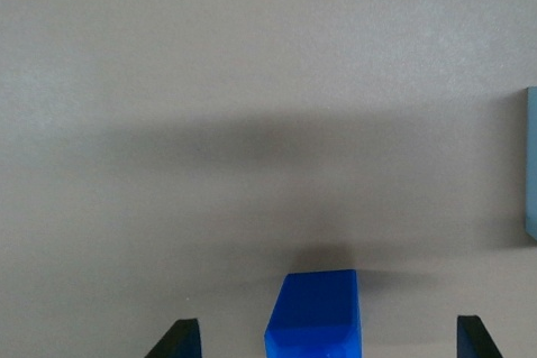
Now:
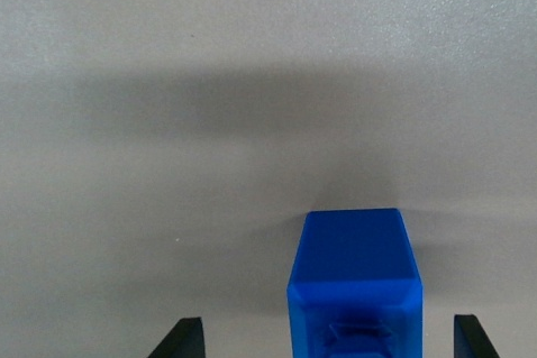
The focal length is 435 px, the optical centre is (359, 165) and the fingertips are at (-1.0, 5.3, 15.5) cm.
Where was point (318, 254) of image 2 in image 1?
[289, 307]
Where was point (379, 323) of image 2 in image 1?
[327, 357]
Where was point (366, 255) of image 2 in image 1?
[324, 308]
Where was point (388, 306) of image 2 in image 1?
[334, 345]
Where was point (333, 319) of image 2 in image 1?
[296, 355]
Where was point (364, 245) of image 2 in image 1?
[324, 300]
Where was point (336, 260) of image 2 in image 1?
[302, 312]
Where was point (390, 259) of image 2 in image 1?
[340, 311]
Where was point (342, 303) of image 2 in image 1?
[304, 343]
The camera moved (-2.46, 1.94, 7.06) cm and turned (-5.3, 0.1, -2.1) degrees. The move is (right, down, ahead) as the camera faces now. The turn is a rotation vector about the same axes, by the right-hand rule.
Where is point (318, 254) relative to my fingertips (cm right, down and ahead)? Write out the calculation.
In image 1: (289, 307)
Lens distortion: small
Corrected for the turn = (289, 307) rotated by (5.3, -0.1, 2.1) degrees = (286, 261)
Disparity in x = 286 - 318 = -32 px
Pixels from centre = 286 - 359 = -73 px
Depth = (focal length * move right - pixels from centre * move ahead) / disparity = (435 * (-2.46) - (-73) * 7.06) / (-32) = (-1070.1 - (-515.38)) / (-32) = -554.72 / (-32) = 17.3 cm
Right of the camera = (x - centre x) * depth / focal length = (318 - 359) * 17.3 / 435 = -1.6 cm
Down from the camera = (y - centre y) * depth / focal length = (254 - 165) * 17.3 / 435 = 3.5 cm
Offset = (right, down, depth) - fingertips = (-1.6, 3.5, 17.3) - (-1.0, 5.3, 15.5) = (-0.6, -1.8, 1.8) cm
Between the fingers? no
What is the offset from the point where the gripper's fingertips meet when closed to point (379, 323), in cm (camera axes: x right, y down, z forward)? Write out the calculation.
In image 1: (327, 357)
Lens distortion: small
Corrected for the turn = (327, 357) rotated by (5.3, -0.1, 2.1) degrees = (321, 309)
Disparity in x = 321 - 379 = -58 px
Pixels from centre = 321 - 359 = -38 px
Depth = (focal length * move right - pixels from centre * move ahead) / disparity = (435 * (-2.46) - (-38) * 7.06) / (-58) = (-1070.1 - (-268.28)) / (-58) = -801.82 / (-58) = 13.8 cm
Right of the camera = (x - centre x) * depth / focal length = (379 - 359) * 13.8 / 435 = 0.6 cm
Down from the camera = (y - centre y) * depth / focal length = (323 - 165) * 13.8 / 435 = 5.0 cm
Offset = (right, down, depth) - fingertips = (0.6, 5.0, 13.8) - (-1.0, 5.3, 15.5) = (1.6, -0.3, -1.7) cm
Between the fingers? yes
